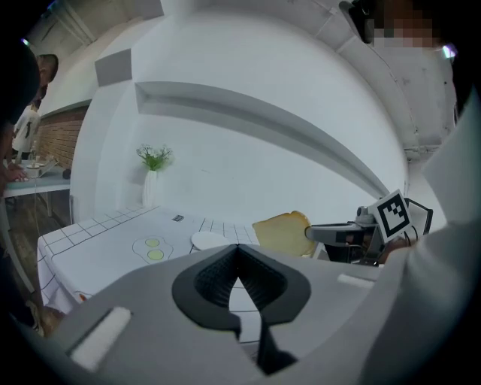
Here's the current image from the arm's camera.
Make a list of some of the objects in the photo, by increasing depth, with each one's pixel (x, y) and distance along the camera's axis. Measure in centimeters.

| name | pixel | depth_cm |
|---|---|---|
| white plate | [202, 241] | 41.4 |
| green plant | [155, 159] | 50.8 |
| white vase | [149, 200] | 54.9 |

